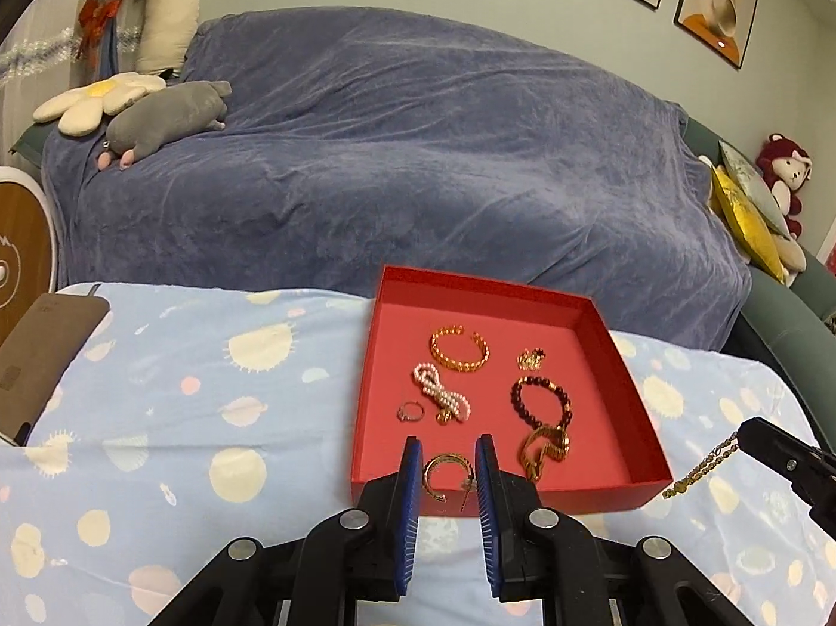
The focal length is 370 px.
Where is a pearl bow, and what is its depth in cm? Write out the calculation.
Pixel: (440, 396)
Edge pixels: (423, 363), (459, 422)
Size in pixels = sqrt((459 - 423)^2 + (422 - 363)^2) = 69 px
Real size ≈ 6.3 cm
Distance from the camera = focal length * real size / size in pixels = 370 * 6.3 / 69 = 33.8 cm
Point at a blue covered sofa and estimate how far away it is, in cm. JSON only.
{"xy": [389, 154], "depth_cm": 81.5}
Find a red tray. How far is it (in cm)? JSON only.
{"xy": [640, 417], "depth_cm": 29.6}
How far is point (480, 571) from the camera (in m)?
0.22
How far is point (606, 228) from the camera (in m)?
0.84
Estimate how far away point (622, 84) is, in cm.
108.0
